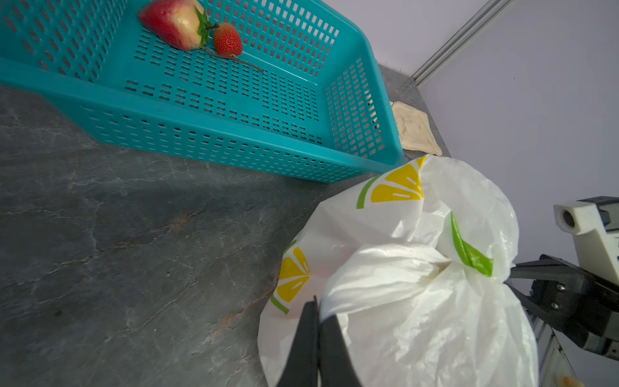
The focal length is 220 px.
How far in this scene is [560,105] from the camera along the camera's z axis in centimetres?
51.3

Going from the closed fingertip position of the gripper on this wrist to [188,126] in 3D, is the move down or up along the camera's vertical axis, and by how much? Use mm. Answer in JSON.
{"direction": "up", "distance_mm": 91}

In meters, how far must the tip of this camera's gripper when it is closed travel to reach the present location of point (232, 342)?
0.153

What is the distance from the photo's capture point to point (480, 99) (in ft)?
2.074

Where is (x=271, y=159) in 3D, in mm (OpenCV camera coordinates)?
(-44, -31, 233)

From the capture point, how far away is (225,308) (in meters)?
0.208

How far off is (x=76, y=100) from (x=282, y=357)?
0.627 ft

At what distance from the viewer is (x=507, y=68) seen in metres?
0.582

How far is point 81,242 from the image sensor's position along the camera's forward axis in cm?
17.5

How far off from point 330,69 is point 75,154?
357 mm

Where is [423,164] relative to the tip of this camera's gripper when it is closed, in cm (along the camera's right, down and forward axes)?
(7.0, -6.6, 4.4)

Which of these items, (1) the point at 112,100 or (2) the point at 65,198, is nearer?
(1) the point at 112,100

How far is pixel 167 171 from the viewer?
22.7 centimetres

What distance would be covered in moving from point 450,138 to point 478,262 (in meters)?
0.687

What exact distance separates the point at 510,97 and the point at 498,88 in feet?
0.128

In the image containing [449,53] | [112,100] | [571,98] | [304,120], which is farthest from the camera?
[449,53]

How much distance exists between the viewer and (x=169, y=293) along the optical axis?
0.192 m

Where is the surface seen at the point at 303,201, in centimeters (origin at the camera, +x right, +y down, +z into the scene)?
(-1.4, 1.4, 30.2)

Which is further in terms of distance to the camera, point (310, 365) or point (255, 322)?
point (255, 322)

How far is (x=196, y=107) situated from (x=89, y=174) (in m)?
0.125

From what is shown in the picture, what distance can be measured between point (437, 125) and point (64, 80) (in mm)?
832

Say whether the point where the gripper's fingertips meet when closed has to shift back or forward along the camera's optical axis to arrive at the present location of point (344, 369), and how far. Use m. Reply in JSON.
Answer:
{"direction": "back", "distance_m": 0.033}

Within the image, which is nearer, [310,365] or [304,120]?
[310,365]

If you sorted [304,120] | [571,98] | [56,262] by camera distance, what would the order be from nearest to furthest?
[56,262], [304,120], [571,98]

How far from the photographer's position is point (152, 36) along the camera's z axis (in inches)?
10.67

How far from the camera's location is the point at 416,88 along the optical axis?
70.5 cm

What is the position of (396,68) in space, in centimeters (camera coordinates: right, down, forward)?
(27.2, -37.1, 71.1)
